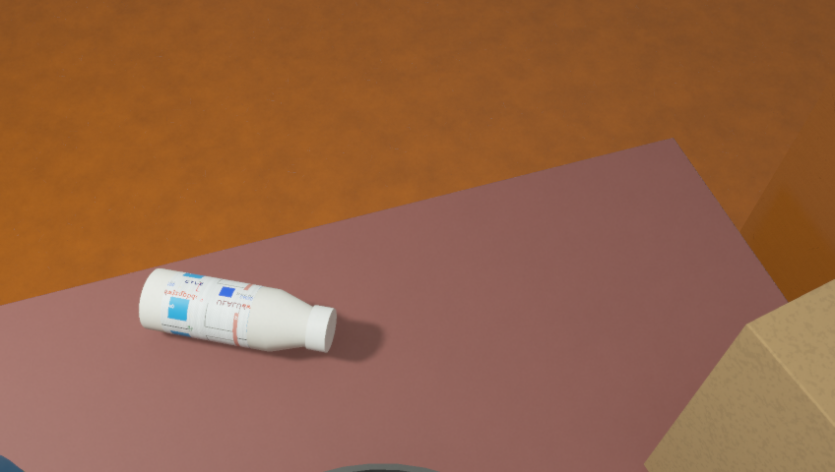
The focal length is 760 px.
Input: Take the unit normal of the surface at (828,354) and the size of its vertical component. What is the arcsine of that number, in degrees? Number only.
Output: 90
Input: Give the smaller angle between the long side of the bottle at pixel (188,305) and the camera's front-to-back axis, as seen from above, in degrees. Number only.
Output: 79
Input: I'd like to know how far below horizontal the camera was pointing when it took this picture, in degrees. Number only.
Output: 54
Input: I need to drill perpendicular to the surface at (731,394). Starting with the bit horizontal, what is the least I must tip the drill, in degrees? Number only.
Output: 0
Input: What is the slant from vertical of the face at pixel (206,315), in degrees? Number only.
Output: 51
